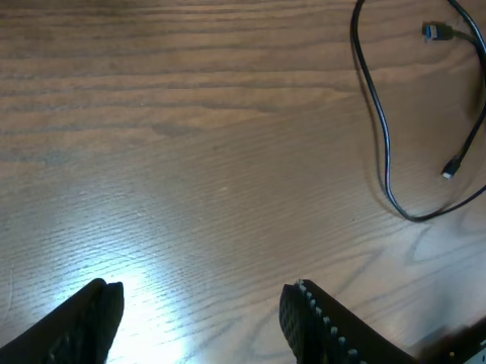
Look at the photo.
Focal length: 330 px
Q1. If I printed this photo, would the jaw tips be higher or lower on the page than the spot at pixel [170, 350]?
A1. higher

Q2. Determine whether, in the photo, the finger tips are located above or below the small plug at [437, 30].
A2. below

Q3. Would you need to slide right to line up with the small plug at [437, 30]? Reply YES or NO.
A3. YES

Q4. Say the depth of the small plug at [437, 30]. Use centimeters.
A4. 34.9 cm

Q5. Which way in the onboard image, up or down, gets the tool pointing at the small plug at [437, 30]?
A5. up

